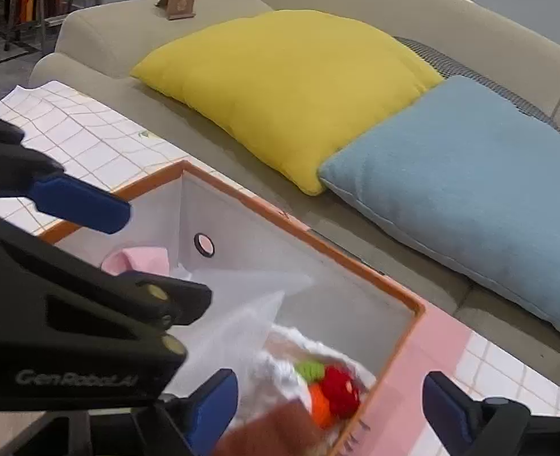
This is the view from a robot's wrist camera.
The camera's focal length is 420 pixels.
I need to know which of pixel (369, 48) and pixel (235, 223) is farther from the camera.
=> Pixel (369, 48).
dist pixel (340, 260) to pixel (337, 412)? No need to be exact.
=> 10cm.
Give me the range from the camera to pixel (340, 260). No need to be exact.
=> 28cm.
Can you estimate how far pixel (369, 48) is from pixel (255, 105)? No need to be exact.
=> 27cm.
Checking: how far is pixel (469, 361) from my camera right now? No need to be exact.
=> 36cm.
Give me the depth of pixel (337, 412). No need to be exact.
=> 23cm.
